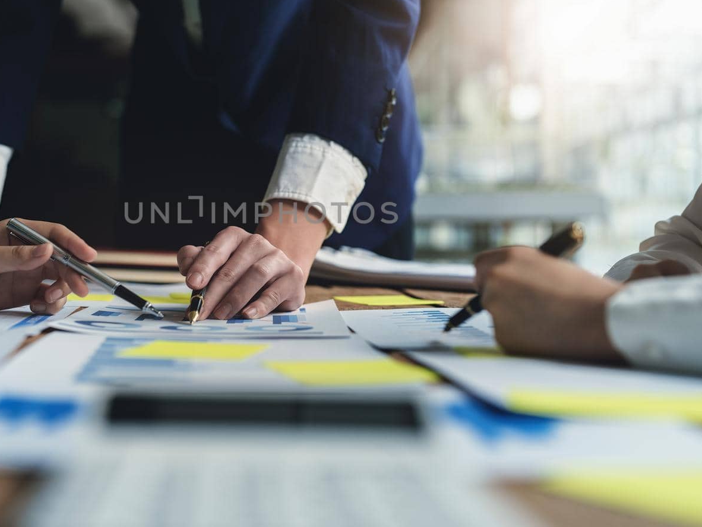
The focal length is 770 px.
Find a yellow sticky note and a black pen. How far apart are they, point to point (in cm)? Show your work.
Yellow sticky note: at (351, 371), depth ≈ 37.9 cm
Black pen: at (79, 267), depth ≈ 57.0 cm
Offset across the image ≈ 18.3 cm
Depth offset = 57.0 - 37.9 = 19.1 cm
Straight-line distance = sqrt(offset across the image^2 + depth offset^2) = sqrt(18.3^2 + 19.1^2) = 26.5 cm
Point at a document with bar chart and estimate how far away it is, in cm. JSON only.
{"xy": [211, 328], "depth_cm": 52.2}
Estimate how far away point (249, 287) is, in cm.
58.4
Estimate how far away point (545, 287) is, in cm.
42.0
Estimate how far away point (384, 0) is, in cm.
73.9
